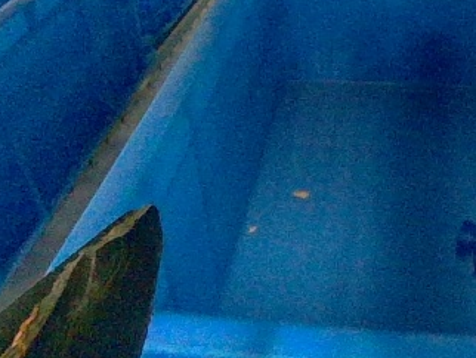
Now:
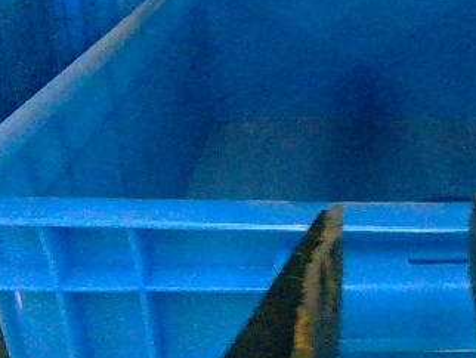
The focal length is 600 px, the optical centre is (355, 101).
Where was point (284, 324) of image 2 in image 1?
on the gripper
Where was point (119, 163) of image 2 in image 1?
[199, 183]
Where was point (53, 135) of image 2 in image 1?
[141, 197]
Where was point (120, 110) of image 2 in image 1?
[199, 132]
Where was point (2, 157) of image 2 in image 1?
hidden
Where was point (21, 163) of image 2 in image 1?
hidden
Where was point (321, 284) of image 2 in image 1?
on the gripper
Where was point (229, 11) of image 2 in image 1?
out of view
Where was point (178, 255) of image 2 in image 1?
out of view
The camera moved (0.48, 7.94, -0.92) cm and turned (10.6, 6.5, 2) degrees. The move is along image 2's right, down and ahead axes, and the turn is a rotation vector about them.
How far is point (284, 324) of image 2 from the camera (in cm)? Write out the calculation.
In image 1: it moves with the camera, so can't triangulate
Estimated depth: about 7.1 cm
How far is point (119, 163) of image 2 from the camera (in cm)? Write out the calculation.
In image 1: (199, 183)
Lens distortion: small
Without the rotation = (199, 183) rotated by (-10.6, -6.5, -2) degrees = (120, 313)
Shift in y = 313 - 163 = 150 px
Pixels from centre = 313 - 101 = 212 px
Depth = (focal length * move down - pixels from centre * move ahead) / shift = (600 * 7.94 - 212 * (-0.92)) / 150 = (4764 - (-195.04)) / 150 = 4959.04 / 150 = 33.1 cm
